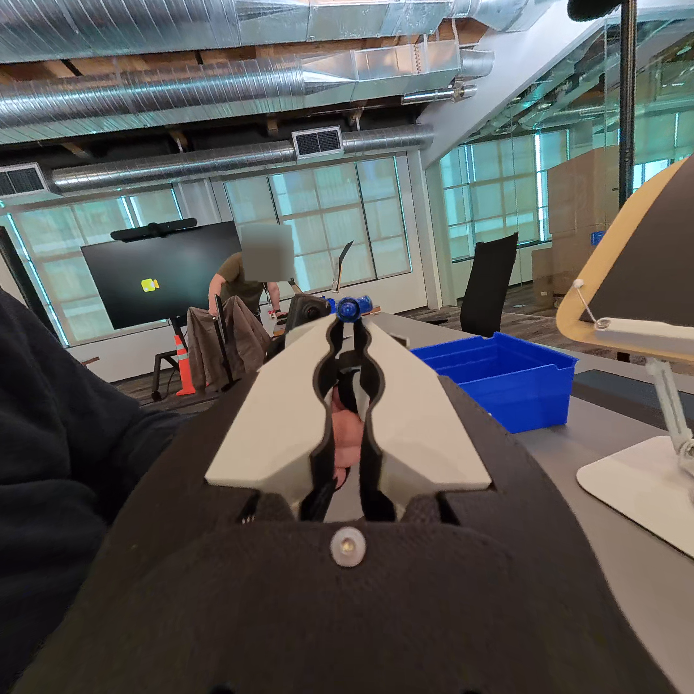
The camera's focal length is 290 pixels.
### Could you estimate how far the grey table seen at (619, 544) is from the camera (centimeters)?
About 25.5 centimeters

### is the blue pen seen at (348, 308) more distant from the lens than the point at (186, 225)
No

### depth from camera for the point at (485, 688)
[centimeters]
About 3.7 centimeters

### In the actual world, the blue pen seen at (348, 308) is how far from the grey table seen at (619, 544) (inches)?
About 13.0 inches

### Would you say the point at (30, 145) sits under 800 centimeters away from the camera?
Yes

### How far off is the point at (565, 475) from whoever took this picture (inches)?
About 13.3 inches

